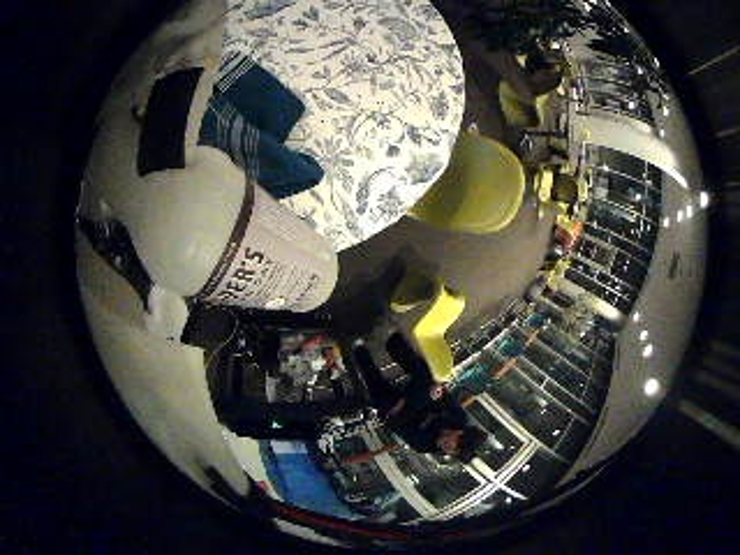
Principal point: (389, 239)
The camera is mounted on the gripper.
Can you tell how much farther the camera is from pixel (509, 322) than from pixel (479, 109)?
That's about 187.5 cm.

distance from camera to pixel (308, 343)?
103.6 cm from the camera.

What's the range from the camera to pixel (410, 366)?
Pixel (410, 366) sits about 118.3 cm away.

